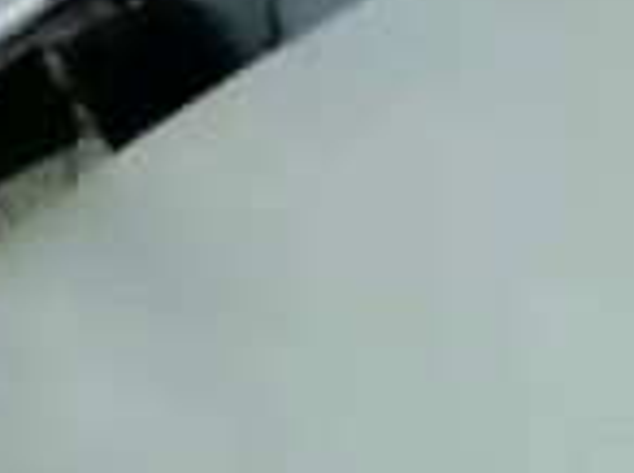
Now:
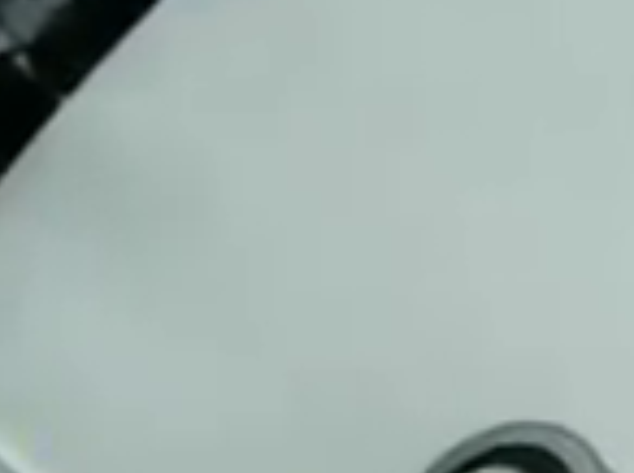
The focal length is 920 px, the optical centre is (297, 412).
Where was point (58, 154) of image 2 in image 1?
[121, 200]
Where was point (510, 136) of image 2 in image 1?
out of view
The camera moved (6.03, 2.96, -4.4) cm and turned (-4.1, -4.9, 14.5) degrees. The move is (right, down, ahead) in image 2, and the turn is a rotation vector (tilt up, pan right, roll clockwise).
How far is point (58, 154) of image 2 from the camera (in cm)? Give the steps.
Match in image 1: (121, 200)
Lens distortion: too large to triangulate
Depth by eye ~ 53.7 cm
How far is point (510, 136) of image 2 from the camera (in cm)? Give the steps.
Match in image 1: out of view, so can't triangulate
Depth by eye ~ 24.1 cm
